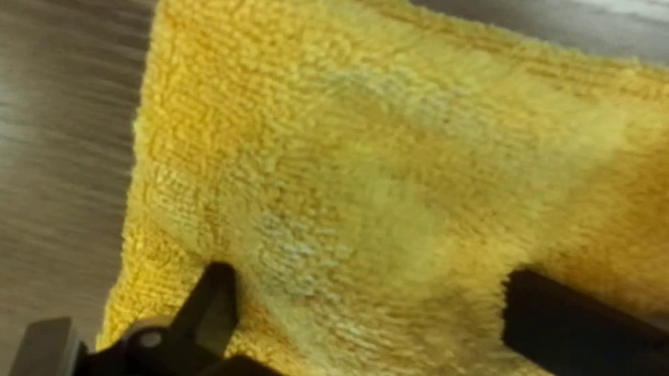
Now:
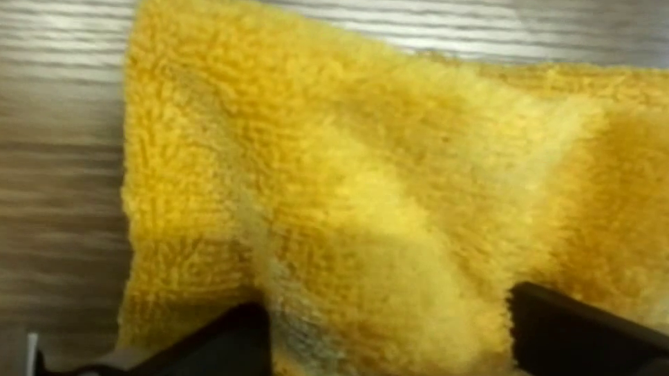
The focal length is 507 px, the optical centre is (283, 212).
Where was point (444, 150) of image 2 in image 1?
moved
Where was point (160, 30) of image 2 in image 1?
moved
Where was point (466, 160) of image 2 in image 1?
moved
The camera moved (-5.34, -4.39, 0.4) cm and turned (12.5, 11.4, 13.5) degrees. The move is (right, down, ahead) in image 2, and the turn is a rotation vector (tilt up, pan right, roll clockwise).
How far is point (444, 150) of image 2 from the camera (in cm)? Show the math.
In image 1: it moved, so can't triangulate
Estimated depth ~ 12.7 cm
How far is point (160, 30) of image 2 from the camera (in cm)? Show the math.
In image 1: it moved, so can't triangulate
Estimated depth ~ 12.0 cm
